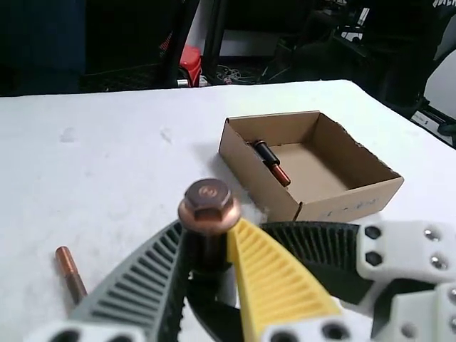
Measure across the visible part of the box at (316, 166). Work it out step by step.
Actual span ≈ 18.3 cm
Endpoints: (228, 166), (388, 167)
Apparent span = √((388 - 228)² + (167 - 166)²) = 160 px
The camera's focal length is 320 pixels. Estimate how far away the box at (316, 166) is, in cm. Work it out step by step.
Depth = focal length · actual span / apparent span = 320 · 18.3 / 160 = 36.6 cm
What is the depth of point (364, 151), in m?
0.393
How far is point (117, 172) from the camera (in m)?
0.335
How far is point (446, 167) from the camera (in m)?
0.470
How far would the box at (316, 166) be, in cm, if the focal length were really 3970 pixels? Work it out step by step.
Depth = focal length · actual span / apparent span = 3970 · 18.3 / 160 = 454.1 cm
